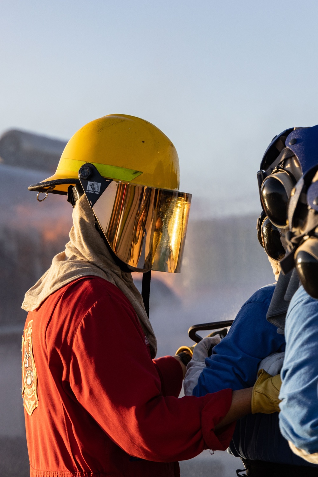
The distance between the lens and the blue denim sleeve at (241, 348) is 1.49m.
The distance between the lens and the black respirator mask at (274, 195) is 1.26m.
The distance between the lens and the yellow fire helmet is 1.66m.
